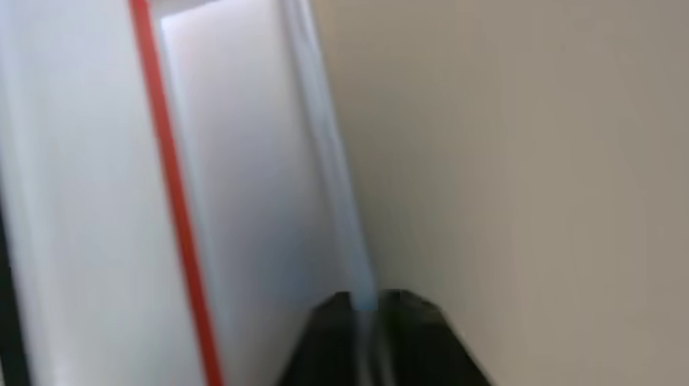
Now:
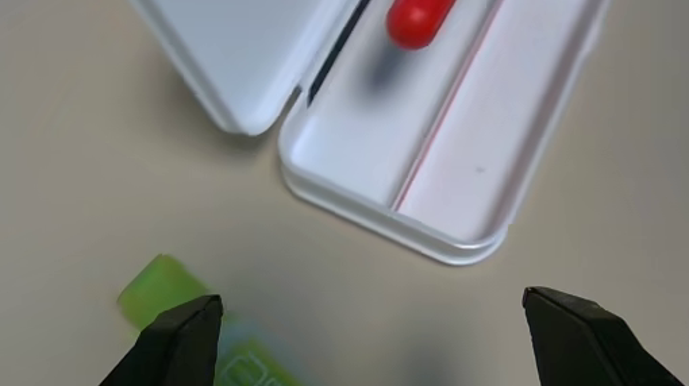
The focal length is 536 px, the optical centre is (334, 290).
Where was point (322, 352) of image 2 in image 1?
out of view
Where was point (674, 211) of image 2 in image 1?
out of view
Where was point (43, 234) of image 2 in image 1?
out of view
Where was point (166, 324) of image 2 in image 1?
on the gripper
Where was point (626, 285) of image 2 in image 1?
out of view
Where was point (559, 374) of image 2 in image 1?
on the gripper
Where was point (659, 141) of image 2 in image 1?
out of view
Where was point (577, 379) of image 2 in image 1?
on the gripper
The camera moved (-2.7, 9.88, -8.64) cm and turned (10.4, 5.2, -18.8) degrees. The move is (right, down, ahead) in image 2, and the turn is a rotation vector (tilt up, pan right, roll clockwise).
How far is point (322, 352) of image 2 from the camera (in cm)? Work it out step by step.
Match in image 1: out of view, so can't triangulate
Depth by eye ≈ 18.4 cm
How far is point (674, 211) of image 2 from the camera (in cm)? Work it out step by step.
Match in image 1: out of view, so can't triangulate
Depth by eye ≈ 20.4 cm
